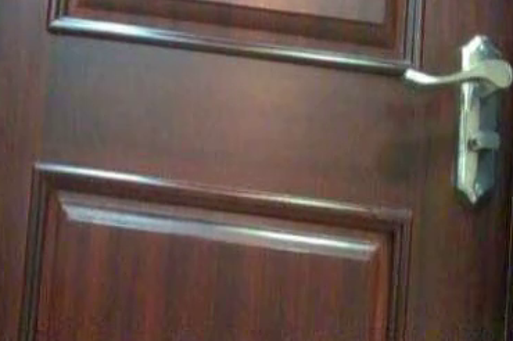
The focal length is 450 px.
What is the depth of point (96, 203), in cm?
53.4
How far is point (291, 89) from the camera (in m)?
0.539
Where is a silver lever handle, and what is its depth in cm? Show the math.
Location: (491, 72)
Edges: (404, 76), (512, 76)
Apparent span = 512 − 404 = 108 px
Actual span ≈ 11.8 cm
Depth = focal length × actual span / apparent span = 450 × 11.8 / 108 = 49.2 cm
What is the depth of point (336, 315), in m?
0.533
